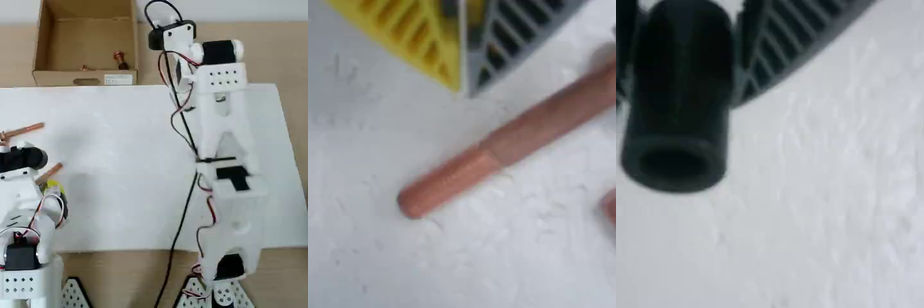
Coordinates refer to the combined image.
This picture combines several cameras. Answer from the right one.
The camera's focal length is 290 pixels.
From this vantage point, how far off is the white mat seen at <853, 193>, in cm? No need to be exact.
24 cm
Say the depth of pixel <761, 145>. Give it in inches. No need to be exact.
9 in
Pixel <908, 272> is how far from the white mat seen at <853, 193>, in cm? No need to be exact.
9 cm
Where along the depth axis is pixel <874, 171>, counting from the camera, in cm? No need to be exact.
24 cm
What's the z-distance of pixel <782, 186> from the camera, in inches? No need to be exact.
9 in
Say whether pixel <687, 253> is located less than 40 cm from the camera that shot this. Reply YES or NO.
YES
